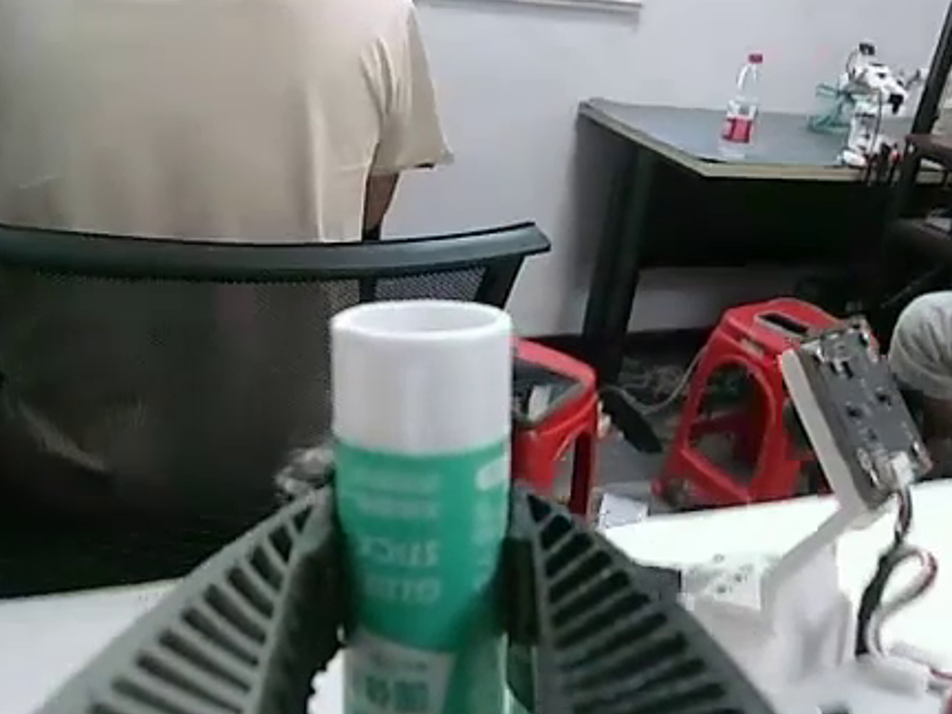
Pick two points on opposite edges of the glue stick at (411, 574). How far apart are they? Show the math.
Physical size: about 1.6 cm
Edges: (353, 574), (496, 574)
Apparent size = 496 - 353 = 143 px
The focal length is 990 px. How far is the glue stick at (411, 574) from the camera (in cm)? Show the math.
Depth = focal length * physical size / apparent size = 990 * 1.6 / 143 = 11.1 cm
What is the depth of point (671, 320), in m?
2.532
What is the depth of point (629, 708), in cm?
8.7
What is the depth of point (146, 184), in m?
0.803
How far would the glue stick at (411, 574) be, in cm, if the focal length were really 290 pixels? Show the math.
Depth = focal length * physical size / apparent size = 290 * 1.6 / 143 = 3.2 cm
